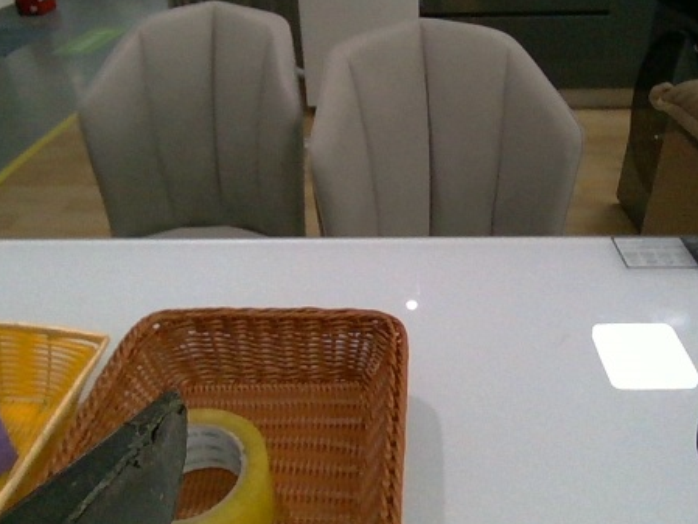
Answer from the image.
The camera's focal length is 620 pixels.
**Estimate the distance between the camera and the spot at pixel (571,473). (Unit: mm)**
492 millimetres

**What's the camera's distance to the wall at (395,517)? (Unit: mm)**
375 millimetres

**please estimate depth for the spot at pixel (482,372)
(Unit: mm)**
595 millimetres

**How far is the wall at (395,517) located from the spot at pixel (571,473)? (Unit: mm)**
193 millimetres

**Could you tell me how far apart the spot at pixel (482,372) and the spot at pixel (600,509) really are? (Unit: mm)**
170 millimetres

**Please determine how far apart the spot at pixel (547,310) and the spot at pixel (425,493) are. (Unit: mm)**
299 millimetres

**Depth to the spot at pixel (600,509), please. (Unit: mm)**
463 millimetres

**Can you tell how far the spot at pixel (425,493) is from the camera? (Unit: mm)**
478 millimetres

